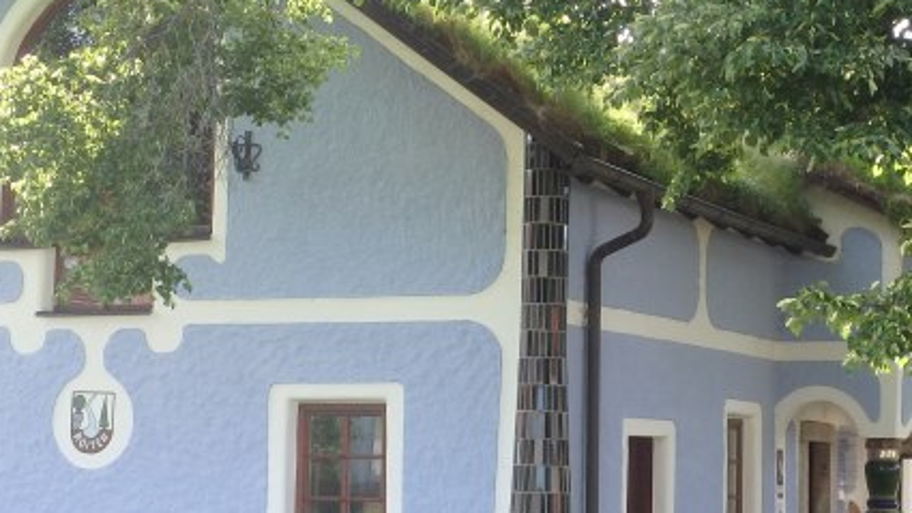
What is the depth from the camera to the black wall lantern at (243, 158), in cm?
1326.6
